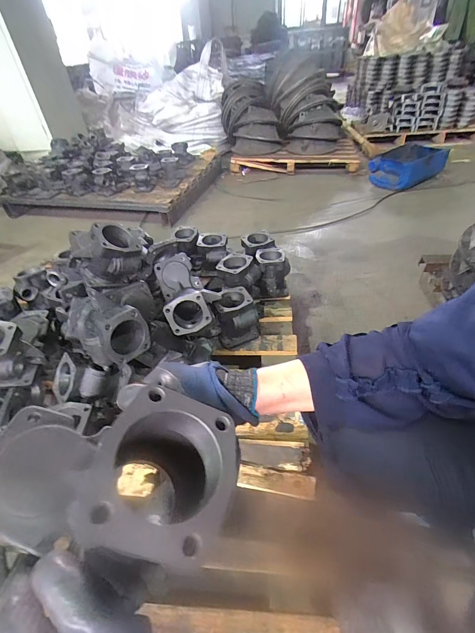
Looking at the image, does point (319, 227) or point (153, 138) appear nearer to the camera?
point (319, 227)

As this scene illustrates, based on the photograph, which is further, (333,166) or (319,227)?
(333,166)

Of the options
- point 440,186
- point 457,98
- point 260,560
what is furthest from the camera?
point 457,98

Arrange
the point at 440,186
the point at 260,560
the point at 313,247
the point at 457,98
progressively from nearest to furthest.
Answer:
the point at 260,560
the point at 313,247
the point at 440,186
the point at 457,98

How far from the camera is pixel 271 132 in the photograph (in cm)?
209.2

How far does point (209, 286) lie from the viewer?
3.649ft

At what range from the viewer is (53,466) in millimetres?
264

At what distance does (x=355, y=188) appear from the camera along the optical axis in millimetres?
1904

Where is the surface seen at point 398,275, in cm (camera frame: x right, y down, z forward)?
(67.4, -17.1, 127.7)

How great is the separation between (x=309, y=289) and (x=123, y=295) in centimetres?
78.0

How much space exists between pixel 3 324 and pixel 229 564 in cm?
64.1

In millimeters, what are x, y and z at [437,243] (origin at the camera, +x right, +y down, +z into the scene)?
(952, -346, 1459)

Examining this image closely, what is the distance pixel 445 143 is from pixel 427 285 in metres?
1.746

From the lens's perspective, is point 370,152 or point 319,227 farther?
point 370,152

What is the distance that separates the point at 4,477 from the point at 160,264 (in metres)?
0.619

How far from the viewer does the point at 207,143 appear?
234.3 cm

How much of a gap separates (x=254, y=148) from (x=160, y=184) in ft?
2.645

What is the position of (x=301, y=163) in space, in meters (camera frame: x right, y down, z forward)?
(0.445, -1.057, 2.117)

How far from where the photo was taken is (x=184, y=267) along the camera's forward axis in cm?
81.5

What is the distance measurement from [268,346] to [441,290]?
1.994ft

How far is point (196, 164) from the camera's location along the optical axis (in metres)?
2.089

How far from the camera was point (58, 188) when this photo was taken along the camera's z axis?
5.798ft

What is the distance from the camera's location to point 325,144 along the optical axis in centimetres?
207.6
